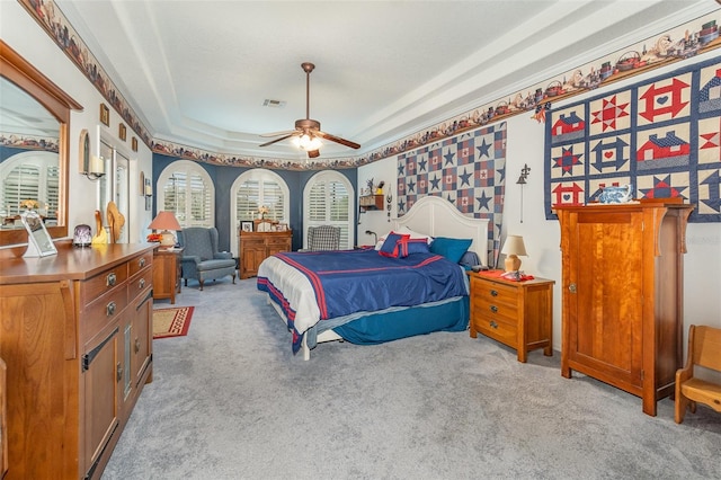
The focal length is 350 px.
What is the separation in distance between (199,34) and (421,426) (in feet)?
12.0

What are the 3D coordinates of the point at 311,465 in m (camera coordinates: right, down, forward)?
(-0.24, 1.13, 1.76)

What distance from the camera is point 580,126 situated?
3.11 meters

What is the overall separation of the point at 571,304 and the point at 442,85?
2.83 metres

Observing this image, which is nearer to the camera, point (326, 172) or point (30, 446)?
point (30, 446)

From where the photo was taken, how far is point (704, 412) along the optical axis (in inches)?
88.7

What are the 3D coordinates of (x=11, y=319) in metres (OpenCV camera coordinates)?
(-1.29, 0.29, 1.30)

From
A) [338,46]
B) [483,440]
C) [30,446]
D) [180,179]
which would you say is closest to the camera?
[30,446]

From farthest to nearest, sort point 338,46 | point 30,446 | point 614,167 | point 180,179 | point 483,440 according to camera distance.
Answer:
point 180,179, point 338,46, point 614,167, point 483,440, point 30,446

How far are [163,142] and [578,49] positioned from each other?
6201mm

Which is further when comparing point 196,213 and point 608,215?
point 196,213

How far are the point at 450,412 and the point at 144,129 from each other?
5.73 m

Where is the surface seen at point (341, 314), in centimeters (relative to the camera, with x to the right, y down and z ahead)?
(-17, 68, 318)

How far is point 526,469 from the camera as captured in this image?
174cm

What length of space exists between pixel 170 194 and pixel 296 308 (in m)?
4.72

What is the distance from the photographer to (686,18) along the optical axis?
2.44 m

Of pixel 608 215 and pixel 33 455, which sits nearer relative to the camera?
pixel 33 455

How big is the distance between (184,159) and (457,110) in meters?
5.03

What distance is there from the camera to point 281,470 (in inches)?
67.9

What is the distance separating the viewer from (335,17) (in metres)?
2.93

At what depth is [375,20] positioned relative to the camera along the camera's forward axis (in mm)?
2990

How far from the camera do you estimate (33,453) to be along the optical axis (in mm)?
1355

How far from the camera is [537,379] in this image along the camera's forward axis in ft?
8.95
